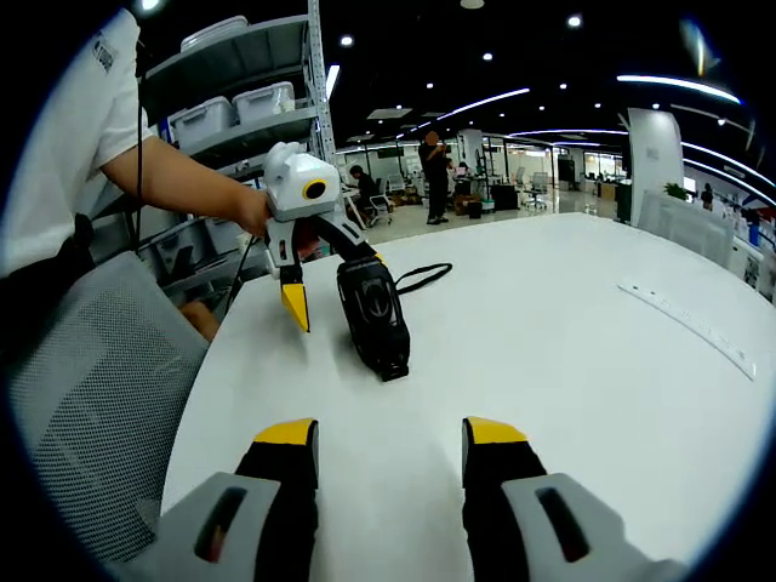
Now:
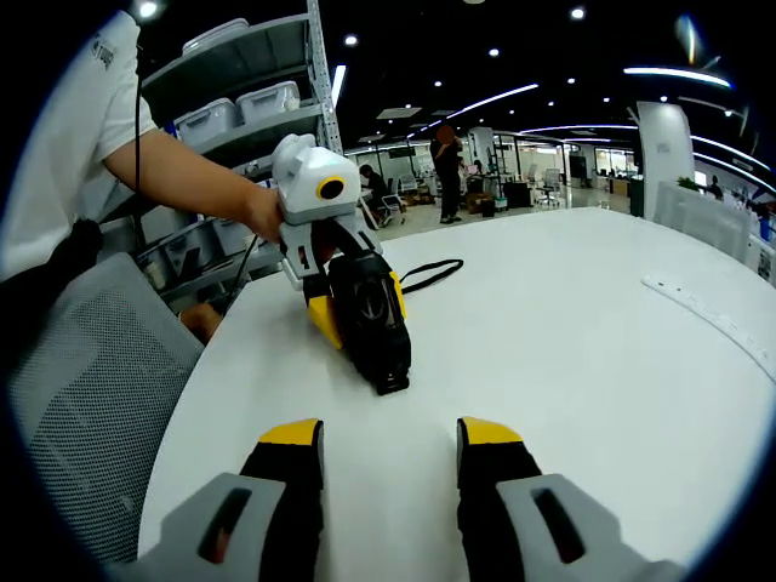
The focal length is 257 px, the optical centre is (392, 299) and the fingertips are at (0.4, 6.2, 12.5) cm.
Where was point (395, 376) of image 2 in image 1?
[398, 364]
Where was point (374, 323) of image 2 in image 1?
[380, 319]
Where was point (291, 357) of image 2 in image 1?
[296, 353]
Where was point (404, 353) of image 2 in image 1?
[404, 346]
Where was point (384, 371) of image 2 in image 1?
[388, 361]
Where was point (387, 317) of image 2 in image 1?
[391, 314]
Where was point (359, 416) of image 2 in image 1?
[361, 411]
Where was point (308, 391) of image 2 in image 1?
[311, 386]
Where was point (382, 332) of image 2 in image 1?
[387, 330]
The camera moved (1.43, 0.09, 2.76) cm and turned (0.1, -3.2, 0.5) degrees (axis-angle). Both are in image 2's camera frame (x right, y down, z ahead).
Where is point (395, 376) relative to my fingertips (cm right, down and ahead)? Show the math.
Match in image 1: (398, 364)
Lens distortion: small
Corrected for the turn = (398, 364) rotated by (-0.1, 3.2, -0.5) degrees = (413, 365)
Parallax in x = 413 - 395 = 18 px
Pixels from centre = 413 - 392 = 21 px
Depth = (focal length · move right - pixels from centre · move ahead) / parallax = (257 · 1.43 - 21 · 2.76) / 18 = (367.51 - 57.96) / 18 = 309.55 / 18 = 17.2 cm
Right of the camera = (x - centre x) · depth / focal length = (395 - 392) · 17.2 / 257 = 0.2 cm
Down from the camera = (y - centre y) · depth / focal length = (376 - 299) · 17.2 / 257 = 5.2 cm
Offset = (right, down, depth) - fingertips = (0.2, 5.2, 17.2) - (0.4, 6.2, 12.5) = (-0.2, -1.0, 4.7) cm
Is that point where the fingertips would close? no
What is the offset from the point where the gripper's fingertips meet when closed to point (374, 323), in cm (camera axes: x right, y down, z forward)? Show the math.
Match in image 1: (380, 319)
Lens distortion: small
Corrected for the turn = (380, 319) rotated by (-0.1, 3.2, -0.5) degrees = (395, 319)
Parallax in x = 395 - 374 = 21 px
Pixels from centre = 395 - 392 = 3 px
Depth = (focal length · move right - pixels from centre · move ahead) / parallax = (257 · 1.43 - 3 · 2.76) / 21 = (367.51 - 8.28) / 21 = 359.23 / 21 = 17.1 cm
Right of the camera = (x - centre x) · depth / focal length = (374 - 392) · 17.1 / 257 = -1.2 cm
Down from the camera = (y - centre y) · depth / focal length = (323 - 299) · 17.1 / 257 = 1.6 cm
Offset = (right, down, depth) - fingertips = (-1.2, 1.6, 17.1) - (0.4, 6.2, 12.5) = (-1.6, -4.6, 4.6) cm
Is that point where the fingertips would close? no
